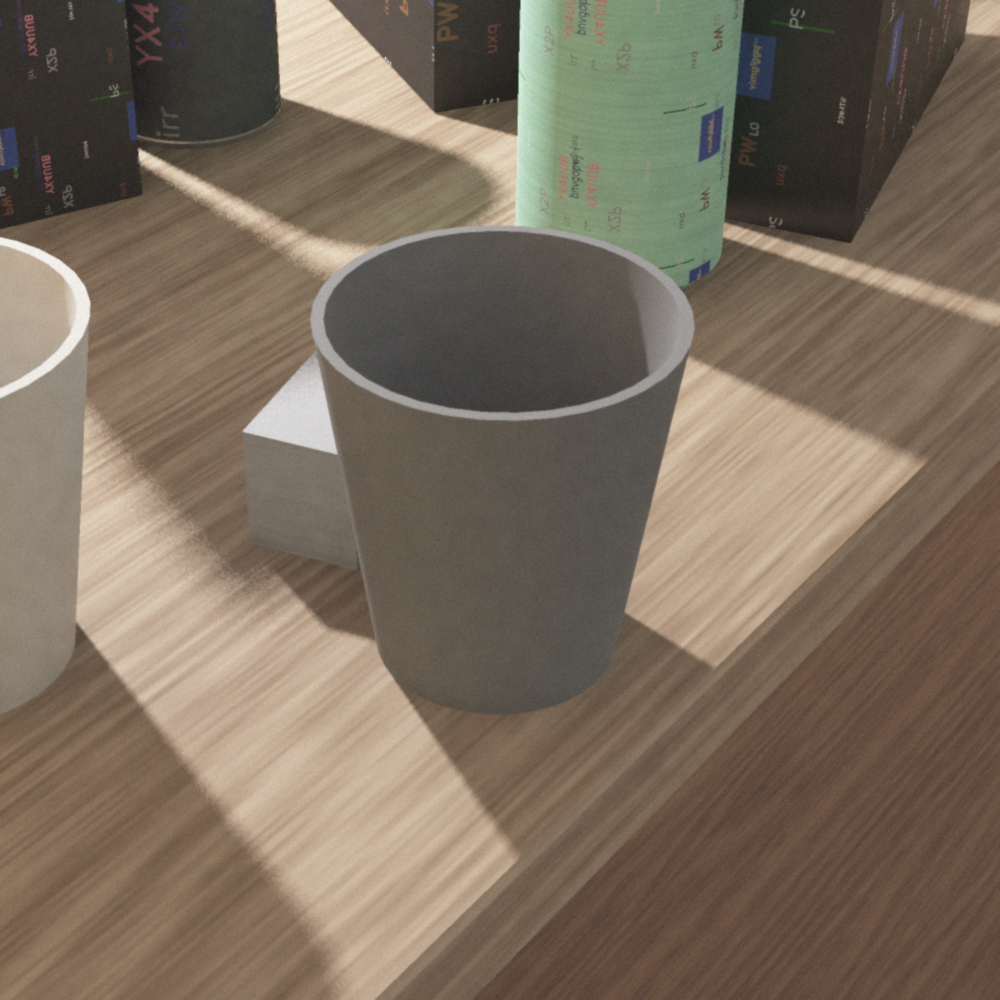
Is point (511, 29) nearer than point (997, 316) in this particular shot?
No

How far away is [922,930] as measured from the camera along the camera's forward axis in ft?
5.17

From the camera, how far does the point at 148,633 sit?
1.755ft

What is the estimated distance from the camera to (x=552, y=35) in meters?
0.63

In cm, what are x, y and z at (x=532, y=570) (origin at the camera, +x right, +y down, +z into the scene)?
(0.8, 1.6, 47.7)

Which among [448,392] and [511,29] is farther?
[511,29]

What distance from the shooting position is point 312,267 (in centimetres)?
69.5

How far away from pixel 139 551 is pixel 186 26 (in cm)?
25.1

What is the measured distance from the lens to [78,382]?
475mm

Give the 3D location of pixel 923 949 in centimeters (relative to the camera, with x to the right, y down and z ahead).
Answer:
(32.1, 34.1, 156.1)

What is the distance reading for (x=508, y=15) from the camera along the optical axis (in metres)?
0.79

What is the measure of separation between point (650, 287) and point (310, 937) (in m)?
0.17

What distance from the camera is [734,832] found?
165.9cm

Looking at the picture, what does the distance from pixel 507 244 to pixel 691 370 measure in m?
0.14

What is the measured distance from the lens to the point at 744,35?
68.8 centimetres

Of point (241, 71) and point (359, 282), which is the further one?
point (241, 71)

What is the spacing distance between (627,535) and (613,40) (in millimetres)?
198
